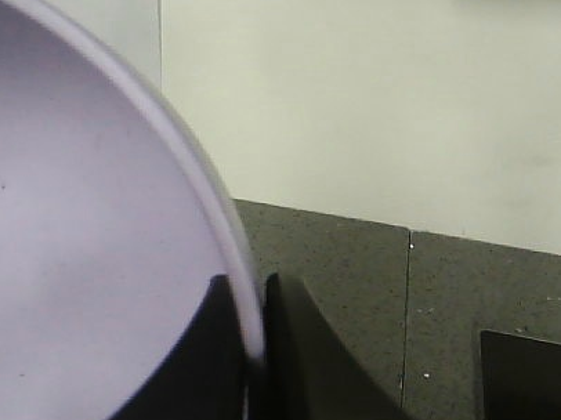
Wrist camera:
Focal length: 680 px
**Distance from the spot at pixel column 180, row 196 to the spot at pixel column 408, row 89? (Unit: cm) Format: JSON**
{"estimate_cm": 45.7}

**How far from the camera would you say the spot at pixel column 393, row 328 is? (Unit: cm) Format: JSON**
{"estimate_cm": 58.5}

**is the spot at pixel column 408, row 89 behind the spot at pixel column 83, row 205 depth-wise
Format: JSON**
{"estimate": true}

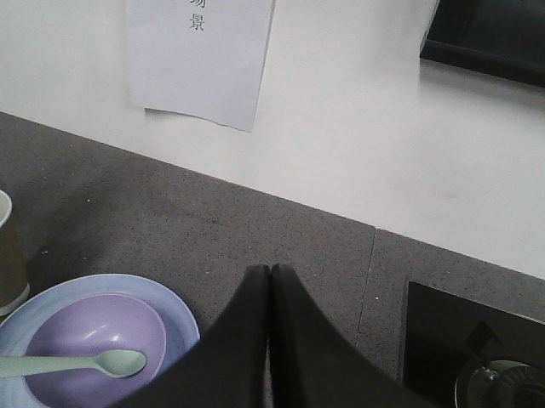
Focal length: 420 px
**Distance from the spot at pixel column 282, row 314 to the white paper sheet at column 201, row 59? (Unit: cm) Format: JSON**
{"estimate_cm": 61.1}

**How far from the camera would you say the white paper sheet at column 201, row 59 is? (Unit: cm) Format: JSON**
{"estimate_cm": 64.6}

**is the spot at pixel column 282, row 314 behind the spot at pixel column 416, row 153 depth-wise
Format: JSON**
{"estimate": false}

